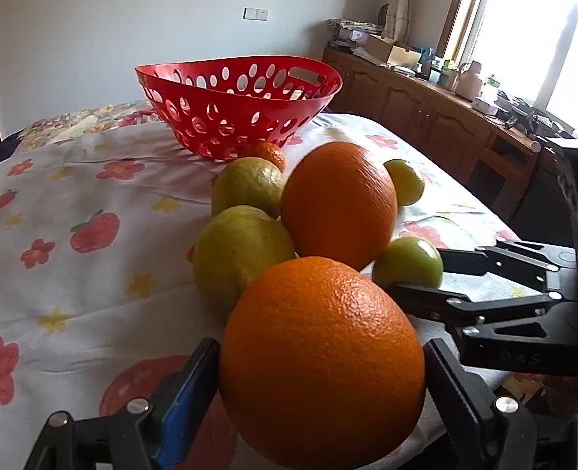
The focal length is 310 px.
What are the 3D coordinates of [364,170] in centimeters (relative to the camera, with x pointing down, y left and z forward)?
(-3.7, -4.2, 16.9)

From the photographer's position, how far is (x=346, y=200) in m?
0.166

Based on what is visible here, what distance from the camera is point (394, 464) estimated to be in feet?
0.406

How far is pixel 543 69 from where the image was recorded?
1072mm

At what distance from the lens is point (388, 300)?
97 millimetres

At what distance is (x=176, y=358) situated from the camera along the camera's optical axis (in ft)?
0.511

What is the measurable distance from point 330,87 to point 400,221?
0.601 feet

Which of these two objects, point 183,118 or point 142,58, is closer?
point 183,118

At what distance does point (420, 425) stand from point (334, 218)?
13.0cm

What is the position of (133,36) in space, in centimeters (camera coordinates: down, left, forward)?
(-126.3, 101.7, 147.3)

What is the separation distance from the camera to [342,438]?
0.069 meters

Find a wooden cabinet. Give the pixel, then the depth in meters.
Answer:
(428, 113), 1.361 meters

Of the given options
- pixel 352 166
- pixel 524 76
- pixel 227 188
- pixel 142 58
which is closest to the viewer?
pixel 352 166

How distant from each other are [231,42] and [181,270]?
2.099m

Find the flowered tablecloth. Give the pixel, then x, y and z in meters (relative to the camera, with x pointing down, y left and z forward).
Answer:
[77,289], at (0.034, 0.150, 0.178)

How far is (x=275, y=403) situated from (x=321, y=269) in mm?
45

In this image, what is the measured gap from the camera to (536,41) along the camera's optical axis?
1.043 m

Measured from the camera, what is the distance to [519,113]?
1.008m

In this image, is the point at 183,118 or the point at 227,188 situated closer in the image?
the point at 227,188
